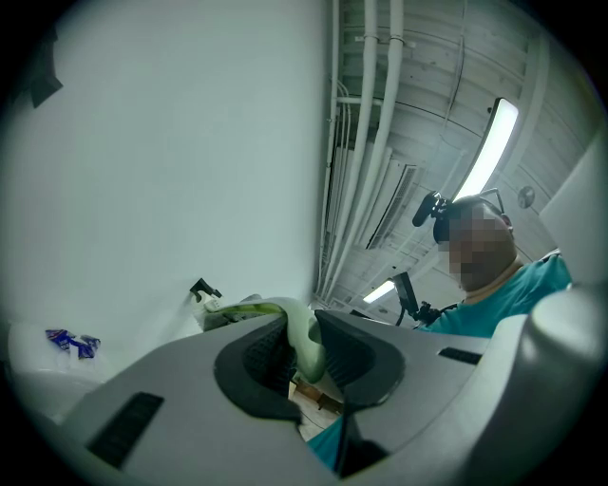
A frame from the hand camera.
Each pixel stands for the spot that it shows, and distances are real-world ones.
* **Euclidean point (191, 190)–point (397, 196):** 1.59 m.
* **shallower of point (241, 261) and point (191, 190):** Point (191, 190).
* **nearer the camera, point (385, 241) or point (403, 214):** Point (403, 214).
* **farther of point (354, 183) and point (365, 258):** Point (365, 258).
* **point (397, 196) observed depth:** 1.23 m.
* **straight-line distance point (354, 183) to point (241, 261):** 1.21 m.
